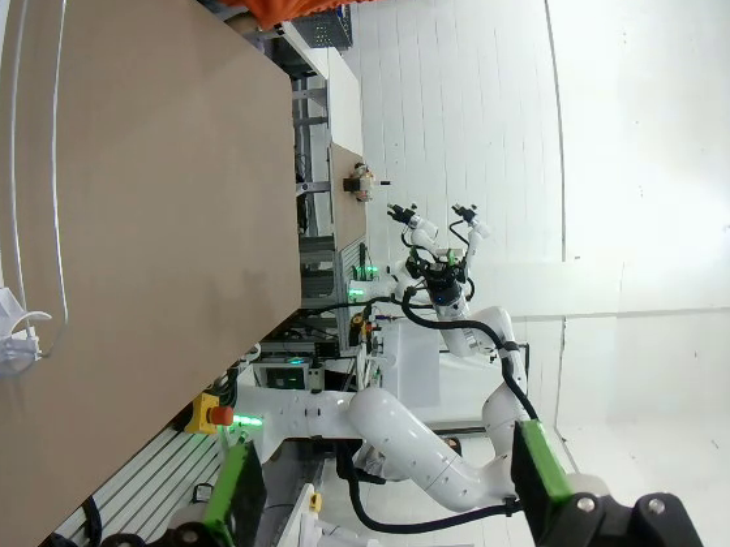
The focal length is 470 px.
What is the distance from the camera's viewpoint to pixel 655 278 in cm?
421.1

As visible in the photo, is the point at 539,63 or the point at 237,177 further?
the point at 539,63

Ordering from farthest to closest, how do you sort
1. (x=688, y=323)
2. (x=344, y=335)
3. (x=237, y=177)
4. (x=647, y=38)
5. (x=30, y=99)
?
(x=688, y=323), (x=647, y=38), (x=344, y=335), (x=237, y=177), (x=30, y=99)

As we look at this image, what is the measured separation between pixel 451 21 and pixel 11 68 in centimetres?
460.4

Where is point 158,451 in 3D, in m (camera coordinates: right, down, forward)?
(-0.363, 0.308, 0.734)

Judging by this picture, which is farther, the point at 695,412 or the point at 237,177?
the point at 695,412

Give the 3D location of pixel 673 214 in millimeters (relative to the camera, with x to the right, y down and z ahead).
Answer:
(3112, -633, 4061)

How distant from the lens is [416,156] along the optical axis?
4.410m

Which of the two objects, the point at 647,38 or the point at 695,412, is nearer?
the point at 647,38

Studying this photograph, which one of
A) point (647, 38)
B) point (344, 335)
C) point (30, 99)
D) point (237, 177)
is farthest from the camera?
point (647, 38)

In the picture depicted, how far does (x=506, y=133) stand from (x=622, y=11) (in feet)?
6.203

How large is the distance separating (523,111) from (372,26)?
168.6 cm

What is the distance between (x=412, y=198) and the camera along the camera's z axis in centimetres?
449.0

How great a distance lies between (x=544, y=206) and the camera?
4302 millimetres

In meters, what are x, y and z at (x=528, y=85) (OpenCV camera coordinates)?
(1.561, -1.820, 4.119)

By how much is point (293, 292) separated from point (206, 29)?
2.146 ft

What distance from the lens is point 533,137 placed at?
420.1 centimetres

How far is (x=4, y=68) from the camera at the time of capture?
28.2 centimetres

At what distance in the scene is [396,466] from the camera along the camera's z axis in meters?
0.937

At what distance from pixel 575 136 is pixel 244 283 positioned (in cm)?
420.3

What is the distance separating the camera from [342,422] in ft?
3.260

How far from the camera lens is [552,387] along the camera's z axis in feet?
14.963

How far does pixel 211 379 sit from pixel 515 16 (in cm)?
460.1
